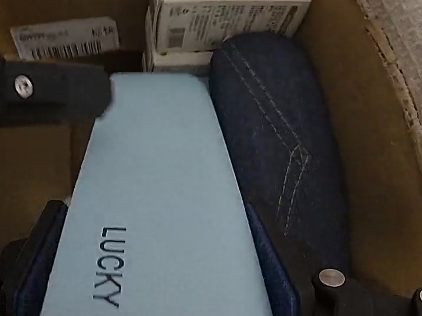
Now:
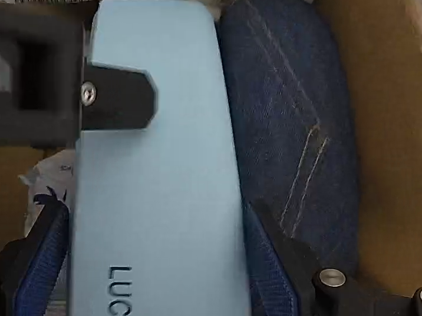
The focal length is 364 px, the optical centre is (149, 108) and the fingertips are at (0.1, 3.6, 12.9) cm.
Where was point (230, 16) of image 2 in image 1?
[217, 56]
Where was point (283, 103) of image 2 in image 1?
[265, 127]
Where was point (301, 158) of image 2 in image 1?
[285, 176]
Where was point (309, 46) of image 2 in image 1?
[288, 74]
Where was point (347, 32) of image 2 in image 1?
[323, 60]
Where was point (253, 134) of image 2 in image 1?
[243, 157]
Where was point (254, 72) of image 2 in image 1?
[239, 102]
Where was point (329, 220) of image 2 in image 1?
[317, 233]
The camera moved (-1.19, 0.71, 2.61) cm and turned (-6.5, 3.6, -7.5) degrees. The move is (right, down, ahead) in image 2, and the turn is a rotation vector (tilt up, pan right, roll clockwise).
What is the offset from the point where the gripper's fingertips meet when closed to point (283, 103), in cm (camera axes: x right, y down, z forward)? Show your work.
Match in image 1: (265, 127)
Lens distortion: small
Without the rotation = (265, 127) rotated by (6.5, -3.6, 7.5) degrees = (239, 99)
Disparity in x = 239 - 283 = -44 px
Pixels from centre = 239 - 149 = 90 px
Depth = (focal length * move right - pixels from centre * move ahead) / disparity = (364 * (-1.19) - 90 * 2.61) / (-44) = (-433.16 - 234.9) / (-44) = -668.06 / (-44) = 15.2 cm
Right of the camera: about 5.9 cm
Down from the camera: about -0.2 cm
Offset = (right, down, depth) - fingertips = (5.9, -0.2, 15.2) - (0.1, 3.6, 12.9) = (5.8, -3.8, 2.3) cm
Would the fingertips close on that exact spot? no
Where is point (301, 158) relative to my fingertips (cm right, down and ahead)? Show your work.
Match in image 1: (285, 176)
Lens distortion: significant, but it mostly cancels in the depth
Without the rotation = (285, 176) rotated by (6.5, -3.6, 7.5) degrees = (251, 148)
Disparity in x = 251 - 301 = -50 px
Pixels from centre = 251 - 149 = 102 px
Depth = (focal length * move right - pixels from centre * move ahead) / disparity = (364 * (-1.19) - 102 * 2.61) / (-50) = (-433.16 - 266.22) / (-50) = -699.38 / (-50) = 14.0 cm
Right of the camera: about 6.3 cm
Down from the camera: about 2.1 cm
Offset = (right, down, depth) - fingertips = (6.3, 2.1, 14.0) - (0.1, 3.6, 12.9) = (6.2, -1.5, 1.1) cm
Would the fingertips close on that exact spot? no
